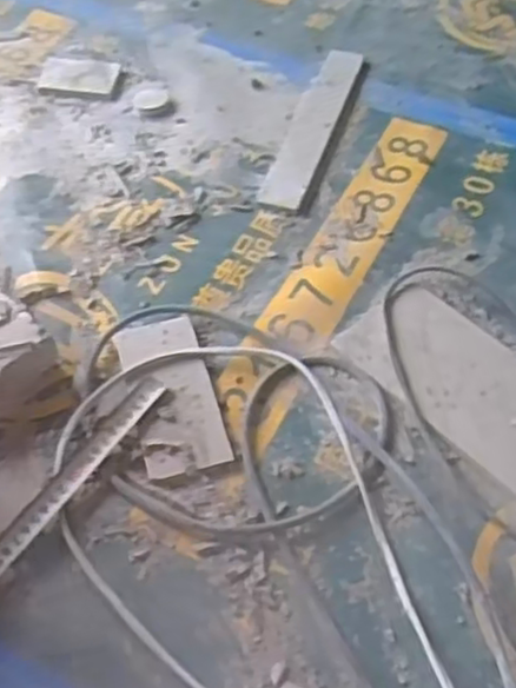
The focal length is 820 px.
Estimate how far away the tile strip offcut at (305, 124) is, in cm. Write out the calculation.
Opposite edges: (349, 51), (277, 210)
Real span ≈ 18.9 cm
Span in pixels = √((349 − 277)² + (210 − 51)²) = 175 px
Distance = focal length × real span / span in pixels = 820 × 18.9 / 175 = 88.6 cm
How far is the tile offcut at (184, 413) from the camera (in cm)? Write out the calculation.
Opposite edges: (149, 323), (187, 471)
Real span ≈ 12.7 cm
Span in pixels = √((187 − 149)² + (471 − 323)²) = 153 px
Distance = focal length × real span / span in pixels = 820 × 12.7 / 153 = 68.1 cm
